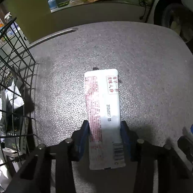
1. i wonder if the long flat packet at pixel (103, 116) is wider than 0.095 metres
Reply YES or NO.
NO.
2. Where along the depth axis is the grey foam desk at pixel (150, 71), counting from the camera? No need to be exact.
Around 0.16 metres.
